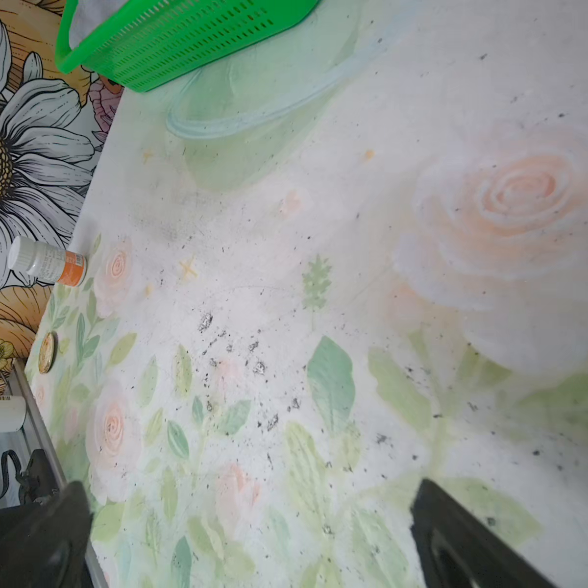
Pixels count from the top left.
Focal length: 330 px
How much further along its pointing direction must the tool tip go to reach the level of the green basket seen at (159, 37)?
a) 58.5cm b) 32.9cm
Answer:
b
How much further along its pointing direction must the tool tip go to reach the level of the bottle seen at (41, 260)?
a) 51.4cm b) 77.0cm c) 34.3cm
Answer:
c
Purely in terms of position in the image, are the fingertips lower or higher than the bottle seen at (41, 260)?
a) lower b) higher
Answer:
a
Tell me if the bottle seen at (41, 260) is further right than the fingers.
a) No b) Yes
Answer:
a
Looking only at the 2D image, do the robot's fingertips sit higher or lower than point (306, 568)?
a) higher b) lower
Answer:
a
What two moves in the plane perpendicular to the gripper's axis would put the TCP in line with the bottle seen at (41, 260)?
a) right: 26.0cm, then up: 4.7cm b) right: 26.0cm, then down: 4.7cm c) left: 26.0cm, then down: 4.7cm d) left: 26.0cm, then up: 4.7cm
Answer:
c
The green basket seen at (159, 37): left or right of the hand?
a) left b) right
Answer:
a
